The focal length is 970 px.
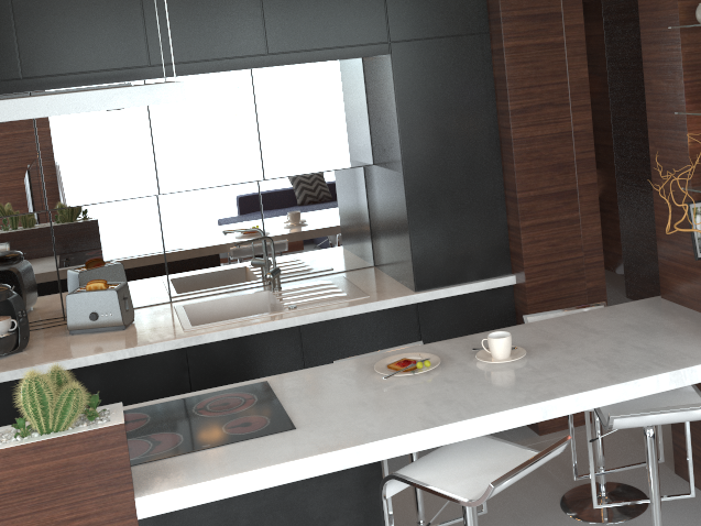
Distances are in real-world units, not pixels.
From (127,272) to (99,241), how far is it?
0.20 metres

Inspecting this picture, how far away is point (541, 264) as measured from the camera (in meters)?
4.54

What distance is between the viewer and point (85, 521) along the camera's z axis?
9.12 ft

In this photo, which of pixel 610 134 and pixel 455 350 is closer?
pixel 455 350

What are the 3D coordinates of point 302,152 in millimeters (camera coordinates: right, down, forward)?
(-238, -544, 4783)

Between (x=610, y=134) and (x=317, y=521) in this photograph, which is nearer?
(x=317, y=521)

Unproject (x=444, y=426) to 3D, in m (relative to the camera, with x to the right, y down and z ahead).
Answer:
(0.28, 0.49, 2.98)

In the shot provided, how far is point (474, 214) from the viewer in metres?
4.56

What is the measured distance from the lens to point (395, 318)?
4.55 m

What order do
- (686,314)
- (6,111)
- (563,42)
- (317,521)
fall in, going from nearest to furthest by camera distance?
(6,111) < (317,521) < (686,314) < (563,42)

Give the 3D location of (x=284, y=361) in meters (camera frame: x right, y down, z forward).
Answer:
(-0.29, 0.43, 4.45)

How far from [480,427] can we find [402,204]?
5.61 feet

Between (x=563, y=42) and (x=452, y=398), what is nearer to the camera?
(x=452, y=398)

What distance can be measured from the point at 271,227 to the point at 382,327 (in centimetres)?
87

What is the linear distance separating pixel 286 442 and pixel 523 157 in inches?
78.7

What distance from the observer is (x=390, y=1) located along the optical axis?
14.0ft

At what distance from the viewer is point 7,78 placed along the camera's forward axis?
394 centimetres

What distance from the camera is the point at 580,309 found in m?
4.08

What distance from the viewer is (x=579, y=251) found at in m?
4.58

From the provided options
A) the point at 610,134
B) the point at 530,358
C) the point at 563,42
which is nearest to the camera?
the point at 530,358

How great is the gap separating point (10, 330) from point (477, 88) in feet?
7.57

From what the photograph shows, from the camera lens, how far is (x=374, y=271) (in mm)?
5084

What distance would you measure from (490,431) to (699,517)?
4.14 feet
